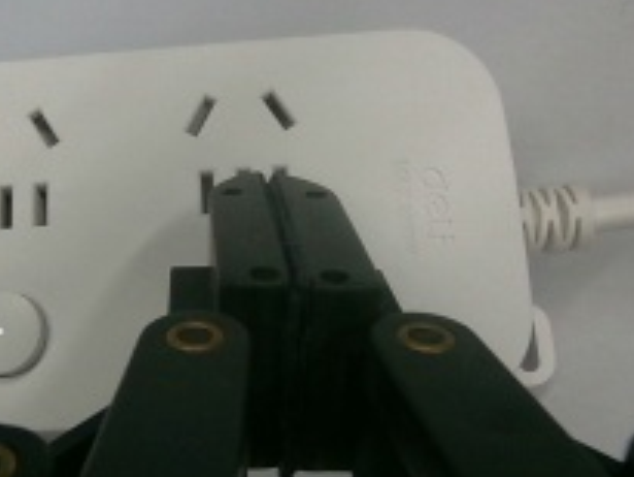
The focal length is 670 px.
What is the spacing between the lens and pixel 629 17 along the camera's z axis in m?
0.17

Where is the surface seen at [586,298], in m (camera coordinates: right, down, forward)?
(0.058, 0.013, 0.156)

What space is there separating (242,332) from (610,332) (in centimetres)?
10.7

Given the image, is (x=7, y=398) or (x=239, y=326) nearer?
(x=239, y=326)

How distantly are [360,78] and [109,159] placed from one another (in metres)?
0.05

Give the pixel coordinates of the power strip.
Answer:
[29,202]

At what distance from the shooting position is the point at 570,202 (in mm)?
137

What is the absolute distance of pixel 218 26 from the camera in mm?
162

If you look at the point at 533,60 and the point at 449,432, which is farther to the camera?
the point at 533,60

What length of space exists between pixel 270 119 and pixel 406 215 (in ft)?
0.10

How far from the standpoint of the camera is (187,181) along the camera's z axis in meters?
0.12

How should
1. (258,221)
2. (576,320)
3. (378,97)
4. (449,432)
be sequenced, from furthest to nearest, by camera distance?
(576,320), (378,97), (258,221), (449,432)

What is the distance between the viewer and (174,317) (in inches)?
3.08

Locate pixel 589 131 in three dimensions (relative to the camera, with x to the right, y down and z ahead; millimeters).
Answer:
(61, -24, 165)

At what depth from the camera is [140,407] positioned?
0.06 meters

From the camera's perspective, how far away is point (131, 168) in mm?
117

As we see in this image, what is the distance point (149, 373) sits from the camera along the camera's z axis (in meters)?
0.07
